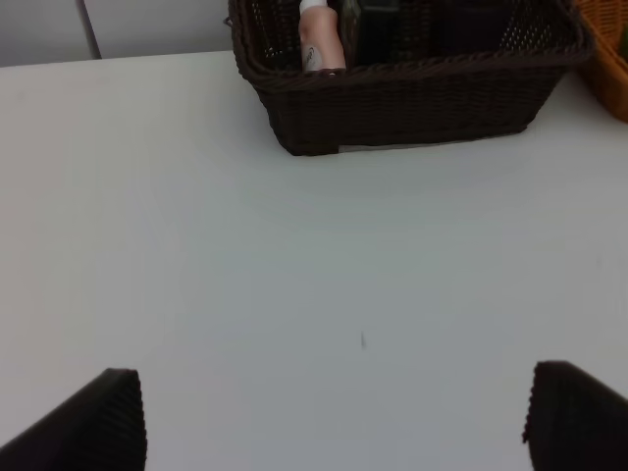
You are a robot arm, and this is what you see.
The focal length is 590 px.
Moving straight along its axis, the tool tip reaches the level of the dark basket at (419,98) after 15.7 inches.
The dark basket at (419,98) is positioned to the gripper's right.
